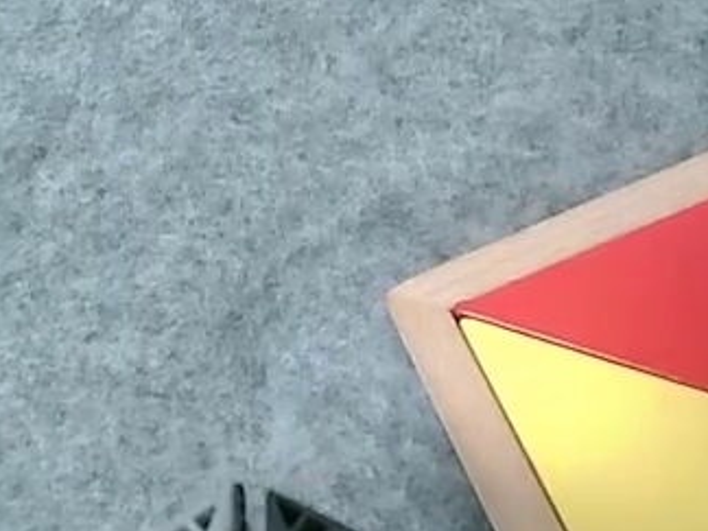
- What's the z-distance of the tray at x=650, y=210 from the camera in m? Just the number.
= 0.206
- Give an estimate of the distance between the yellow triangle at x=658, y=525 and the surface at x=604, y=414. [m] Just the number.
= 0.023
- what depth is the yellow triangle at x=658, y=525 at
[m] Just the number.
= 0.175
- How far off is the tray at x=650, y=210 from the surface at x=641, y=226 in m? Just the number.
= 0.004
